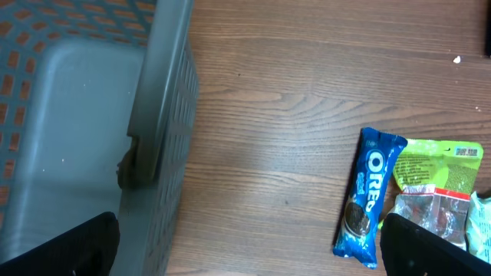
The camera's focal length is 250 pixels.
What tool-frame translation puts the tip on the grey basket at 80,45?
[A] right by 255 mm, down by 34 mm, forward by 332 mm
[B] right by 255 mm, up by 34 mm, forward by 332 mm
[C] left by 255 mm, up by 34 mm, forward by 332 mm
[D] left by 255 mm, down by 34 mm, forward by 332 mm
[C] left by 255 mm, up by 34 mm, forward by 332 mm
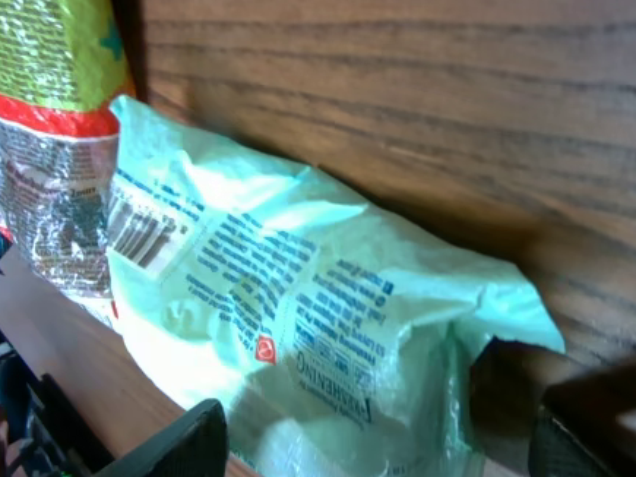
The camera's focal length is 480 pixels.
What tool-frame translation puts the tip on the bag at 309,313?
[A] left by 12 mm, down by 25 mm, forward by 2 mm
[B] left by 12 mm, up by 25 mm, forward by 2 mm
[B] left by 12 mm, up by 25 mm, forward by 2 mm
